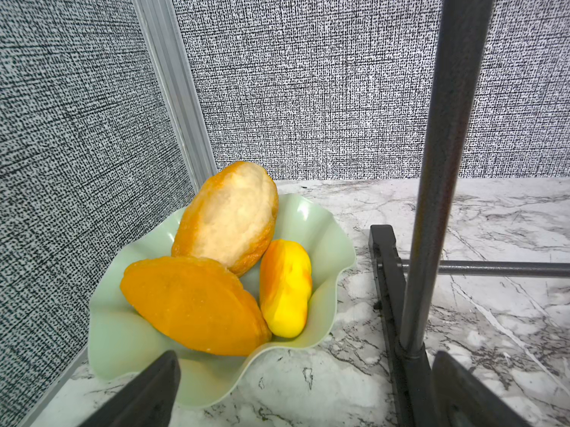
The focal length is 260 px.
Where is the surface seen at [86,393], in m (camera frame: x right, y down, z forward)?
(-0.156, 0.132, 0.207)

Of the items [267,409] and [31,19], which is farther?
[31,19]

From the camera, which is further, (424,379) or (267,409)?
(267,409)

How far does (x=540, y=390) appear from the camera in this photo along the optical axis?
0.167 meters

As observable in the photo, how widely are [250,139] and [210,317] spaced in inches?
14.58

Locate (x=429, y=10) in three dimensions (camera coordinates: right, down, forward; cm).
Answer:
(21.6, -28.3, 37.2)

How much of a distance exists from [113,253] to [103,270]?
0.078 ft

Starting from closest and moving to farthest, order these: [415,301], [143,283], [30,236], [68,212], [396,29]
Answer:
[415,301] < [143,283] < [30,236] < [68,212] < [396,29]

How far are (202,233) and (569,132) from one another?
0.571 meters

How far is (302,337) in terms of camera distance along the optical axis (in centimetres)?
18.5

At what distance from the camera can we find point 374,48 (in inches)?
15.94

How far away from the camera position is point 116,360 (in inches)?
6.94

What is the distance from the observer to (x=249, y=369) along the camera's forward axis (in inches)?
8.08

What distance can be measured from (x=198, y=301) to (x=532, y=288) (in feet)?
1.017

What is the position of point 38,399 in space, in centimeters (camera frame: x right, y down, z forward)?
(-24.6, 17.5, 26.8)

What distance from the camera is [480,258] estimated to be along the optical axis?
26.9 centimetres

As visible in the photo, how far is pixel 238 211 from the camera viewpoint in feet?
0.846

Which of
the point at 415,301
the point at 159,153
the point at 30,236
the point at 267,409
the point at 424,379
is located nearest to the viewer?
the point at 424,379

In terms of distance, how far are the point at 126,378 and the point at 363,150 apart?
1.490 ft

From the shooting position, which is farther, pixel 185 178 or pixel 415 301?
pixel 185 178

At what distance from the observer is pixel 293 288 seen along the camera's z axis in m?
0.205

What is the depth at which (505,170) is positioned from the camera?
0.424 metres

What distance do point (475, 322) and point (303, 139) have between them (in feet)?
1.247
